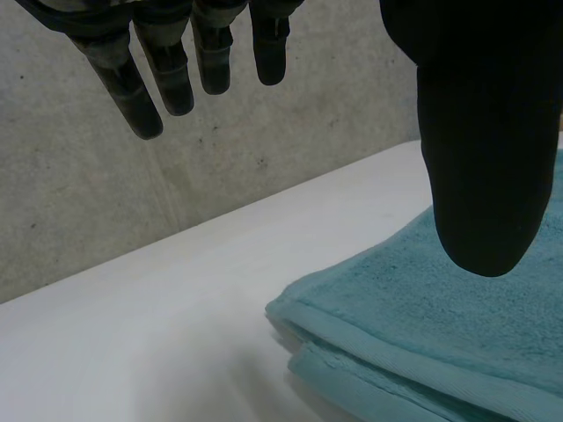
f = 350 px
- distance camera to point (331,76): 788 millimeters
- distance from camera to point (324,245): 482 millimeters
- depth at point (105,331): 392 millimeters
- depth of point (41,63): 526 millimeters
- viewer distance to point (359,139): 852 millimeters
